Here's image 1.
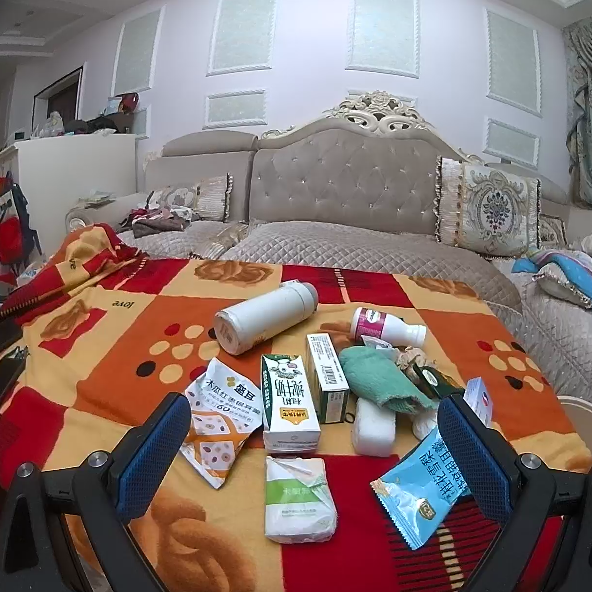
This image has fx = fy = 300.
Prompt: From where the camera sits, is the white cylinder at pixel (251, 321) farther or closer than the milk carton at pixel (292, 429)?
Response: farther

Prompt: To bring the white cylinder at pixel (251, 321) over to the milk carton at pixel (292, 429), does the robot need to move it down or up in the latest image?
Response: down

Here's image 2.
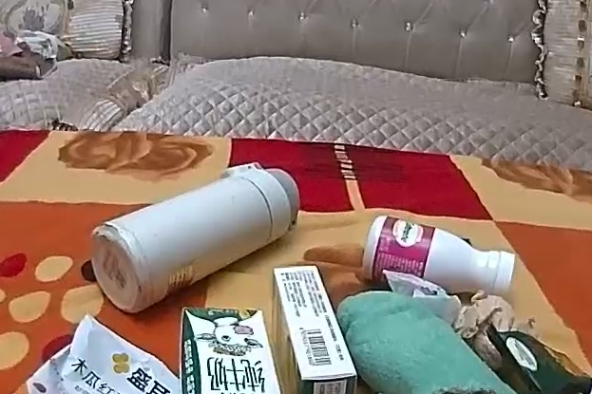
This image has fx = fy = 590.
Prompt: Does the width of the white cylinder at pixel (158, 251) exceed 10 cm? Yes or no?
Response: no

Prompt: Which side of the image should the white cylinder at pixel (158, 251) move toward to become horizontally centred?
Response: right

